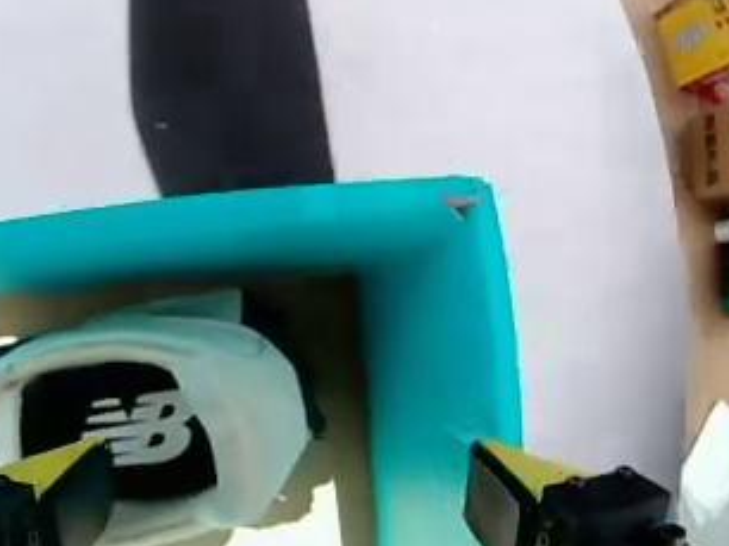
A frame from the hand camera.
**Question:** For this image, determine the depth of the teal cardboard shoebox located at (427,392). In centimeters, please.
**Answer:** The camera is 16.3 centimetres from the teal cardboard shoebox located at (427,392).

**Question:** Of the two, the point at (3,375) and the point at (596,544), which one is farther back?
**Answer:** The point at (3,375) is deeper.

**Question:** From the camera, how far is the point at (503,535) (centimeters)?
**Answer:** Its depth is about 8.7 centimetres.

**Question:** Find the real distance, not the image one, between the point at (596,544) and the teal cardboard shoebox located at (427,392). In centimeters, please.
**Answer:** Close to 10.1 centimetres.

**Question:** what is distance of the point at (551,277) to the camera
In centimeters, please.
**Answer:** Around 27.8 centimetres.

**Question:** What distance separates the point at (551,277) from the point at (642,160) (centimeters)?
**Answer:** Estimated: 11.4 centimetres.

